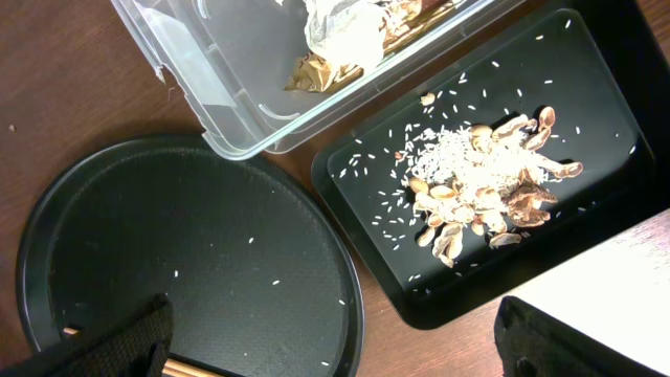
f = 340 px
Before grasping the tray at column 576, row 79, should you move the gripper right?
Yes.
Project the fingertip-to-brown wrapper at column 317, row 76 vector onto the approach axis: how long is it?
8.8 inches.
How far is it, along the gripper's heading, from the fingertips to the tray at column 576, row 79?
9.1 inches.
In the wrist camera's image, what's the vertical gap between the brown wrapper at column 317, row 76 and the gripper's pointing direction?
Up by 1.5 inches.
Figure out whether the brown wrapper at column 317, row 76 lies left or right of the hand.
Left.
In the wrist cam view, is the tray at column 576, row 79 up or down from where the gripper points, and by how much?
Up by 1.4 inches.
